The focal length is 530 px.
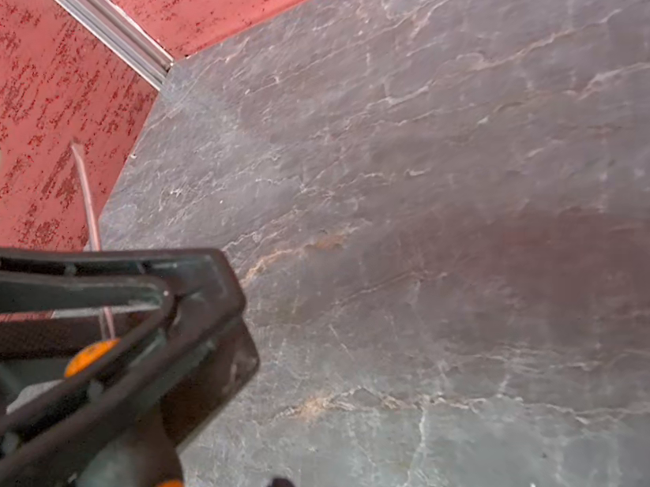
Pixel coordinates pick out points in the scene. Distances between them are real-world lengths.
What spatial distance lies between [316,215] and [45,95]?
0.441 m

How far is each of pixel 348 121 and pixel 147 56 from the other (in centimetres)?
42.3

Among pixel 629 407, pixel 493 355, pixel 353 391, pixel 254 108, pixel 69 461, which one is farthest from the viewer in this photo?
pixel 254 108

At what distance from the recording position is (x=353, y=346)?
0.314 m

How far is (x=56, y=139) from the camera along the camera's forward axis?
2.029 ft

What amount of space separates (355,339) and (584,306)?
0.105m

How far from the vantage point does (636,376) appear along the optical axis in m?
0.241

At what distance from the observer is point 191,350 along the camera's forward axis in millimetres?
95

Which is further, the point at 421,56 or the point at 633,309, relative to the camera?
the point at 421,56

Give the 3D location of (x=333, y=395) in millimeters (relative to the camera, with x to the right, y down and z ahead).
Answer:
(0, 76, 307)

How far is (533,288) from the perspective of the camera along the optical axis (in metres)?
0.276

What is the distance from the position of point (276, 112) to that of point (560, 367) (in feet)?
0.969

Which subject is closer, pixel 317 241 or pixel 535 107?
pixel 535 107

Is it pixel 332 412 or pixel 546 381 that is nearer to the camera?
pixel 546 381

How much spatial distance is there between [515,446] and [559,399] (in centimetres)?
2.4

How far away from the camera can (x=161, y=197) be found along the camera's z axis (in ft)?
1.737

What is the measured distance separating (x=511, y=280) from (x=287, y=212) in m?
0.163

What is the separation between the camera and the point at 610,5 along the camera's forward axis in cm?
32.5

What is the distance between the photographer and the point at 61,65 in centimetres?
62.2

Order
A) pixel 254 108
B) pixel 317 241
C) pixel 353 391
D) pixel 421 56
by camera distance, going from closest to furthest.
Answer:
pixel 353 391, pixel 317 241, pixel 421 56, pixel 254 108

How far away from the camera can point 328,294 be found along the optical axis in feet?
1.119

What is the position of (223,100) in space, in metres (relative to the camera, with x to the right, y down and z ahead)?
(-0.107, -0.139, 0.541)

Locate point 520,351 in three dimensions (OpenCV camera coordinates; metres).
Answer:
(0.077, 0.042, 0.267)
